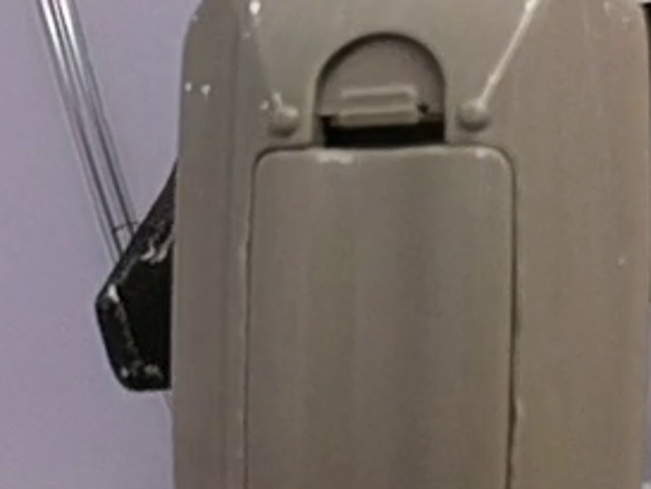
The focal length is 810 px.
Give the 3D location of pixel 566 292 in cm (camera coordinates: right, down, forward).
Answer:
(2.0, 0.4, 6.6)

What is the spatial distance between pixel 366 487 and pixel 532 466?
0.014 metres

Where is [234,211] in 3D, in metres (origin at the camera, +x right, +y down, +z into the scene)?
(-0.008, -0.003, 0.074)

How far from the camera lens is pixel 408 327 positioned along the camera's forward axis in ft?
0.219

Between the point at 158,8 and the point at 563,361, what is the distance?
83.2cm

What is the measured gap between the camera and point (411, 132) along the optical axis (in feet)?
0.230

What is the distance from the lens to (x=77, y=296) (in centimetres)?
88.0

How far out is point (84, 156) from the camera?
91.4 centimetres

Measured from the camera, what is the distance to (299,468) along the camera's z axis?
0.069 m

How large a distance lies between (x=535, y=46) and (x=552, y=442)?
34mm

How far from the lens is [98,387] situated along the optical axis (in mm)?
884

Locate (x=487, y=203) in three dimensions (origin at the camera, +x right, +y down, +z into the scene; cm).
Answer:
(1.3, -0.3, 6.6)

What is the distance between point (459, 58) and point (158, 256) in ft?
0.211

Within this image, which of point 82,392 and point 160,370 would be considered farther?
point 82,392

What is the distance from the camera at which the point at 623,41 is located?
0.071m

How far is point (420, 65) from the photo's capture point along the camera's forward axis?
70 mm

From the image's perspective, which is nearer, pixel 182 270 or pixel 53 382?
pixel 182 270

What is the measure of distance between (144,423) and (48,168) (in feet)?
1.031

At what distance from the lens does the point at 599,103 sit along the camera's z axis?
0.069 m

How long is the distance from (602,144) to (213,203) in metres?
0.036

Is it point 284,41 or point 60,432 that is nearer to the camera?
point 284,41

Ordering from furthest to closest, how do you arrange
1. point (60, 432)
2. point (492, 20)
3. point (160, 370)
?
point (60, 432) > point (160, 370) > point (492, 20)

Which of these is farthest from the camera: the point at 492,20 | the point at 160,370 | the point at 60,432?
the point at 60,432
